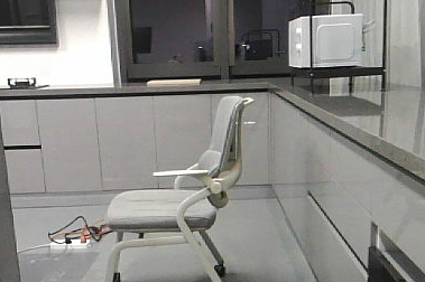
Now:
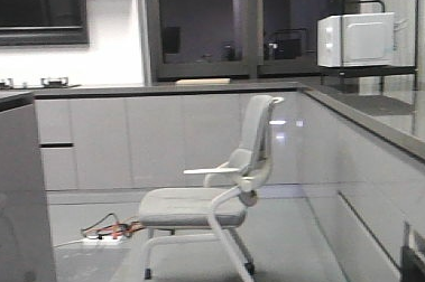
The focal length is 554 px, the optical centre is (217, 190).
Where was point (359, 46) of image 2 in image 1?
[328, 47]
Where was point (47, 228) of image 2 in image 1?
[12, 233]
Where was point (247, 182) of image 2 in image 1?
[216, 184]
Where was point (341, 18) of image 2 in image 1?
[311, 19]
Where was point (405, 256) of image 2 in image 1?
[372, 257]
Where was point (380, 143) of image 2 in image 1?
[348, 144]
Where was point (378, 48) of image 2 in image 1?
[347, 49]
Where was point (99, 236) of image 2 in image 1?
[67, 240]
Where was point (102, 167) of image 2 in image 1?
[71, 169]
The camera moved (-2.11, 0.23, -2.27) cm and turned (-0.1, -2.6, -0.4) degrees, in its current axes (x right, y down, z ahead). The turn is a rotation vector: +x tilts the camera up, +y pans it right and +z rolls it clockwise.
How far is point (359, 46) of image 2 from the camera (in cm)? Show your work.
Same point in image 1: (328, 47)
Lens distortion: small
Corrected for the turn = (328, 47) rotated by (0.1, 2.6, 0.4) degrees = (355, 45)
Parallax in x = 355 - 359 = -4 px, too small to triangulate
Depth by eye ≈ 271.5 cm
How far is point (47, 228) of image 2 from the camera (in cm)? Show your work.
Same point in image 1: (12, 233)
Lens distortion: small
Corrected for the turn = (12, 233) rotated by (0.1, 2.6, 0.4) degrees = (40, 230)
Parallax in x = 40 - 47 = -7 px, too small to triangulate
Depth by eye ≈ 219.4 cm
